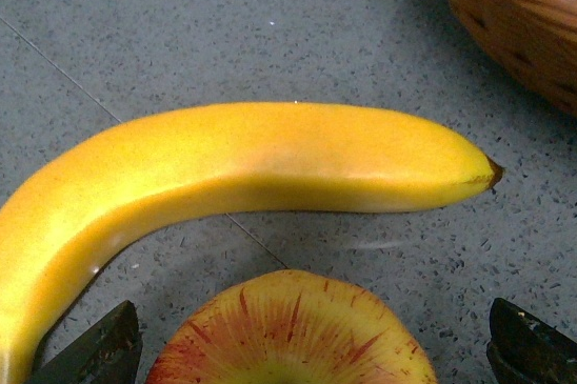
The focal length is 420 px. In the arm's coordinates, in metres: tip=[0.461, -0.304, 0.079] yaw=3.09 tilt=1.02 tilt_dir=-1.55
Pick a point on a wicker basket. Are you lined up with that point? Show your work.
Wicker basket: at (533, 12)
Spot straight below the gripper: (304, 306)
Gap right in the image ≈ 0.074 m
Gap up in the image ≈ 0.092 m
Image right, in the arm's axes = (cos(yaw), sin(yaw)) = (cos(3.09), sin(3.09)) = (-0.999, 0.052)
Image up, in the arm's axes = (-sin(yaw), cos(yaw)) = (-0.052, -0.999)
Move = gap right × image right + gap up × image up = 0.074 × (-0.999, 0.052) + 0.092 × (-0.052, -0.999) = (-0.079, -0.088) m
New position = tip + move = (0.461, -0.304) + (-0.079, -0.088) = (0.382, -0.392) m
Length of the move = √((-0.079)² + (-0.088)²) = 0.118 m
Lined up (within 0.02 m)? 0.118 ≥ 0.02, so no
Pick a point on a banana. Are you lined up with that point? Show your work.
Banana: at (156, 172)
Spot straight below the gripper: (304, 306)
Gap right in the image ≈ -0.048 m
Gap up in the image ≈ 0.049 m
Image right, in the arm's axes = (cos(yaw), sin(yaw)) = (cos(3.09), sin(3.09)) = (-0.999, 0.052)
Image up, in the arm's axes = (-sin(yaw), cos(yaw)) = (-0.052, -0.999)
Move = gap right × image right + gap up × image up = -0.048 × (-0.999, 0.052) + 0.049 × (-0.052, -0.999) = (0.045, -0.051) m
New position = tip + move = (0.461, -0.304) + (0.045, -0.051) = (0.506, -0.355) m
Length of the move = √(0.045² + (-0.051)²) = 0.068 m
Lined up (within 0.02 m)? 0.068 ≥ 0.02, so no
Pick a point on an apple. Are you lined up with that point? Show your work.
Apple: at (294, 368)
Spot straight below the gripper: (304, 306)
Gap right in the image ≈ -0.002 m
Gap up in the image ≈ -0.016 m
Image right, in the arm's axes = (cos(yaw), sin(yaw)) = (cos(3.09), sin(3.09)) = (-0.999, 0.052)
Image up, in the arm's axes = (-sin(yaw), cos(yaw)) = (-0.052, -0.999)
Move = gap right × image right + gap up × image up = -0.002 × (-0.999, 0.052) + (-0.016) × (-0.052, -0.999) = (0.003, 0.016) m
New position = tip + move = (0.461, -0.304) + (0.003, 0.016) = (0.464, -0.288) m
Length of the move = √(0.003² + 0.016²) = 0.016 m
Lined up (within 0.02 m)? 0.016 < 0.02, so yes
